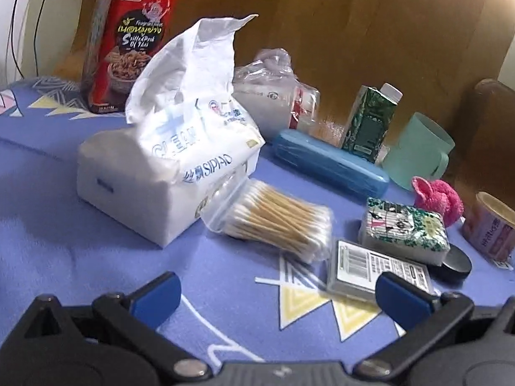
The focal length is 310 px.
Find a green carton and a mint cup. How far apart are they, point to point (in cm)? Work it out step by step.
Green carton: at (371, 120), depth ≈ 36.0 cm
Mint cup: at (417, 149), depth ≈ 41.2 cm
Difference in the image plane ≈ 8.8 cm
Depth difference = 41.2 − 36.0 = 5.2 cm
Total distance = √(difference in the image plane² + depth difference²) = √(8.8² + 5.2²) = 10.2 cm
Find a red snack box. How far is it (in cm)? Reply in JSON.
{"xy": [128, 41], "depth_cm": 30.5}
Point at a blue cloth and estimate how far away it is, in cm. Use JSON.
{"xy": [24, 208], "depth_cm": 16.1}
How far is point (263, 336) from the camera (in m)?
0.156
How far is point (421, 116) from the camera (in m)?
0.438
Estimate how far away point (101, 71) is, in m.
0.309
